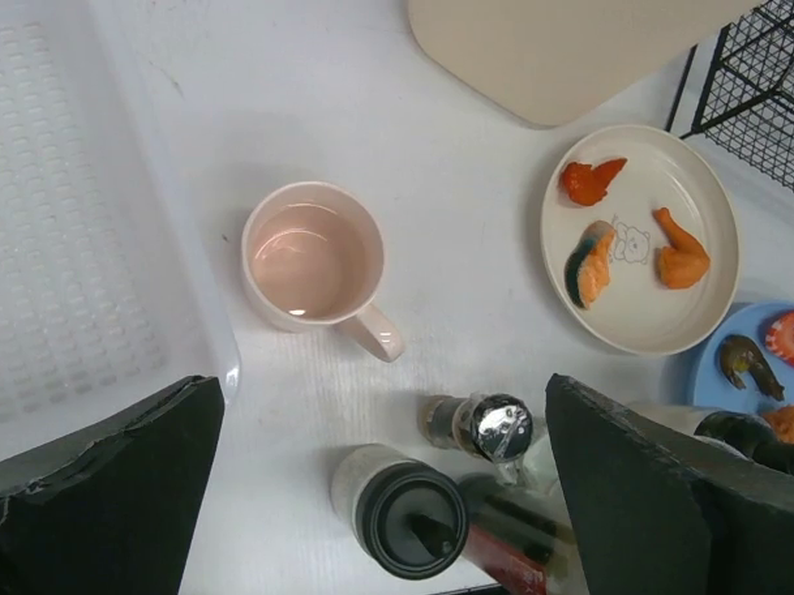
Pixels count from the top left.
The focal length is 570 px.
Prompt: Lateral shift needed to align the end effector with the black-lidded jar at (397,499)? Measure in centimetres.
Response: Right: 0.6 cm.

Prompt: In gripper-forward terms, how far away is the mug from the tips? Measure in centimetres.
Response: 22.8 cm.

Prompt: Does the smaller spice bottle at (481,424) lie closer than 10 cm to the tips of the claw? Reply YES or NO.
Response: NO.

Prompt: How should I move, left or right, to get my gripper in line with the mug?
Response: Left.

